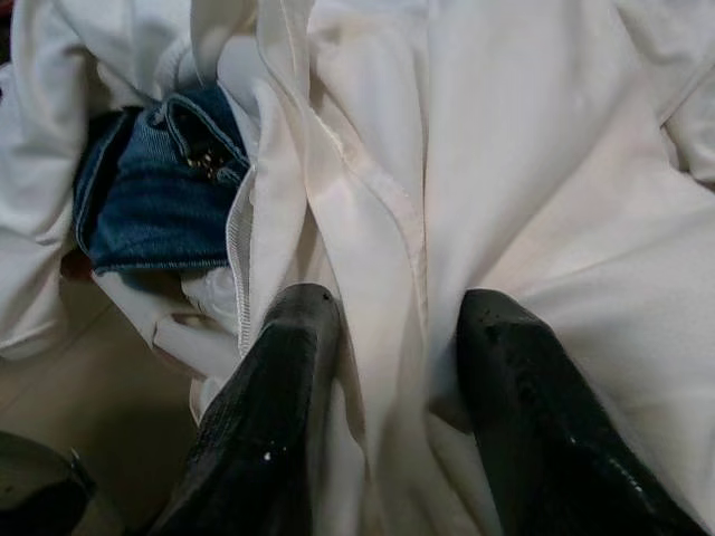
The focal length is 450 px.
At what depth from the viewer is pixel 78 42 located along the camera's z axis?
18.0 cm

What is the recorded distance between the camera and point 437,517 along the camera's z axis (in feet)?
0.285

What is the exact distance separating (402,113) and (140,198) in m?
0.100

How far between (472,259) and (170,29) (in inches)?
5.15

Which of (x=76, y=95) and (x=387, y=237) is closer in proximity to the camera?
(x=387, y=237)

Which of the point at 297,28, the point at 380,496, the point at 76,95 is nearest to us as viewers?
the point at 380,496

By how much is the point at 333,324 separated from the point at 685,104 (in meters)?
0.168

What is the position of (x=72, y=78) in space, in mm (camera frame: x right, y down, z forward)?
(-115, -75, 184)

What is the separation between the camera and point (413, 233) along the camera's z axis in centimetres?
10.7

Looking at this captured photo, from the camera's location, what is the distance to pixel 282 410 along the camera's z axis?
0.203 ft

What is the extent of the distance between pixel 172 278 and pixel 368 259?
0.122 meters

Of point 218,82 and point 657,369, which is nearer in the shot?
point 657,369

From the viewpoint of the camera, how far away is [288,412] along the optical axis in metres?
0.062

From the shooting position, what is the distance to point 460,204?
0.350ft

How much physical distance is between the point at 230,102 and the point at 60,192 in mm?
105

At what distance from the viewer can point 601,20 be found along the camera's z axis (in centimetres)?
16.0

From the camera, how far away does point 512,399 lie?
67mm

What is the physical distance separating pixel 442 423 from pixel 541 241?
0.166ft

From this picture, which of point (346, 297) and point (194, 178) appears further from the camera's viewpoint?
point (194, 178)

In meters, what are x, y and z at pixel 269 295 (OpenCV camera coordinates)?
(-0.020, 0.007, 0.104)

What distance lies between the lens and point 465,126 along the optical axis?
0.116 meters

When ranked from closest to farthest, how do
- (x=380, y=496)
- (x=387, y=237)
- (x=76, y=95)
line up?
(x=380, y=496) → (x=387, y=237) → (x=76, y=95)

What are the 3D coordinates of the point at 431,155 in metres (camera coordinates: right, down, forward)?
(0.019, -0.027, 0.114)
